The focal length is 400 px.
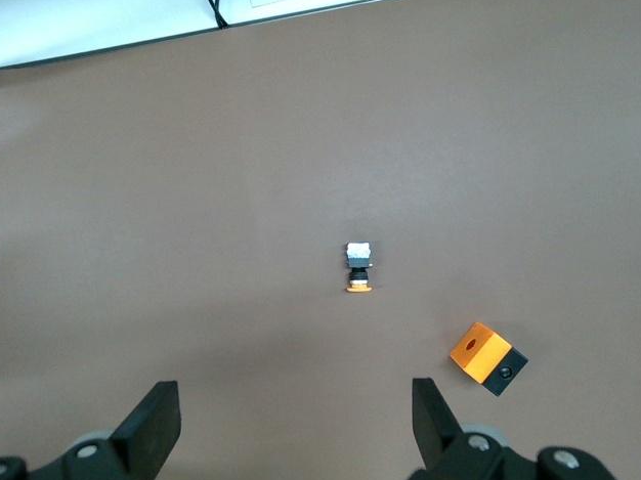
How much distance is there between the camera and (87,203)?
2.170 feet

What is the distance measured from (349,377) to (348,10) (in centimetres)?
59.7

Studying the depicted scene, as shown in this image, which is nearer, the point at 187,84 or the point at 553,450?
the point at 553,450

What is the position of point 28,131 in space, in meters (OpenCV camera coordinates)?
(-0.492, -0.183, 0.664)

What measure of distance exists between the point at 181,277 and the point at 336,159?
322 millimetres

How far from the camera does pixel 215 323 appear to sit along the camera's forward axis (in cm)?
65.6

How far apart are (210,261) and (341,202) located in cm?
23.7

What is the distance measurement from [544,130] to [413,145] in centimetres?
21.1

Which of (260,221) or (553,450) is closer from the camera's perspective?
(553,450)

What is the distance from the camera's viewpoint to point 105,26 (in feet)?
2.111

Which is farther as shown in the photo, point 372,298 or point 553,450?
point 372,298

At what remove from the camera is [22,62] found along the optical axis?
0.661m

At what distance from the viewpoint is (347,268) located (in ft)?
2.120

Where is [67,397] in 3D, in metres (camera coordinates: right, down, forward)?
(-0.431, 0.269, 0.668)

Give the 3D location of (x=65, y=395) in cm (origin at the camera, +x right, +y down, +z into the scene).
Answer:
(-43.5, 26.5, 66.8)

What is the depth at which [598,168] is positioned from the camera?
2.060 feet

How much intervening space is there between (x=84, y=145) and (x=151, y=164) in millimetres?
119

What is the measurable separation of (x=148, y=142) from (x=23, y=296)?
1.113 feet

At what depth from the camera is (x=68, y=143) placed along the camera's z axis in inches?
26.04

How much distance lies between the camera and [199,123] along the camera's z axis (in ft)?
2.140

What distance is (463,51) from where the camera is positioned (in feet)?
2.078
